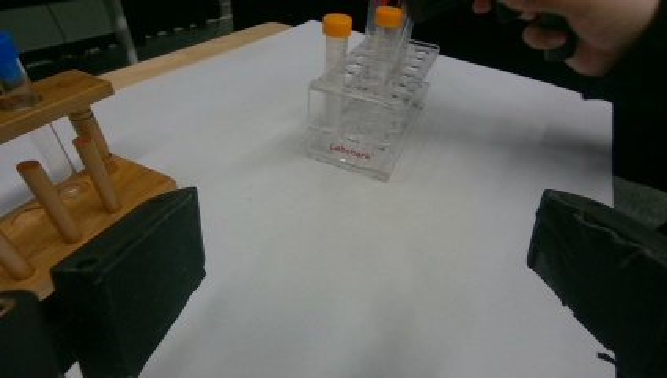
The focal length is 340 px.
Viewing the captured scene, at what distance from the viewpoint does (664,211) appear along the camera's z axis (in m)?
1.137

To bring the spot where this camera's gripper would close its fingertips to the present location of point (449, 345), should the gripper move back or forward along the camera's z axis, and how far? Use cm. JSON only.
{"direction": "forward", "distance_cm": 8.0}

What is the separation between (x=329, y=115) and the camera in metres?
0.286

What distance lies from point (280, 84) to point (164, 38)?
2142 millimetres

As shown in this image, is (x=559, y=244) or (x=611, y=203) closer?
(x=559, y=244)

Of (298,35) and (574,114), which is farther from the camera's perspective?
(298,35)

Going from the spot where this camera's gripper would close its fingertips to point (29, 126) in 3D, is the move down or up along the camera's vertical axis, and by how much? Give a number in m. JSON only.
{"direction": "up", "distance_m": 0.042}

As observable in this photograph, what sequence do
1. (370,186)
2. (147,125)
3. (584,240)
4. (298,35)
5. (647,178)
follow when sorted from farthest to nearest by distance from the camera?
(647,178)
(298,35)
(147,125)
(370,186)
(584,240)

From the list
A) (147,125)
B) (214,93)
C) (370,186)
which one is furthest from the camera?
(214,93)

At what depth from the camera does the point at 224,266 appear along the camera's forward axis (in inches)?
8.78

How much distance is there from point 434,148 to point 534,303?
172 millimetres

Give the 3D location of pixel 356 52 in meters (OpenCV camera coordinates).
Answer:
(0.023, -0.135, 0.338)

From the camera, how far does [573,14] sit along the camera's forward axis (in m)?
0.249

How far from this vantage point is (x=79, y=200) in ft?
0.774

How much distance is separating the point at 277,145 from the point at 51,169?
0.566 feet

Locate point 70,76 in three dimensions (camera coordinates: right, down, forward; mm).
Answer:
(-174, -75, 223)

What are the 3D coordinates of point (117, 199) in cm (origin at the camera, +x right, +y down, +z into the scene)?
(-14.6, 0.7, 23.0)

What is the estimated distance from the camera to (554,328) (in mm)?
206

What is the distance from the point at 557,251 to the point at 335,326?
14.6 centimetres

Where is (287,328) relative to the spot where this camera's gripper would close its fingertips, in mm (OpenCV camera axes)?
(-36, 72, 81)

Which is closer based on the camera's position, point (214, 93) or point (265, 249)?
point (265, 249)

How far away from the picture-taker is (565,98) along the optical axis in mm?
456

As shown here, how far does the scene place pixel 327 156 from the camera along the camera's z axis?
0.310 metres

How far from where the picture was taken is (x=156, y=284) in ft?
0.225

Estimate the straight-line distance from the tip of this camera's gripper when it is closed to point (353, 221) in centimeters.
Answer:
15.0

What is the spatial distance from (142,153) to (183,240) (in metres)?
0.271

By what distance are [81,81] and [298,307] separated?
202 millimetres
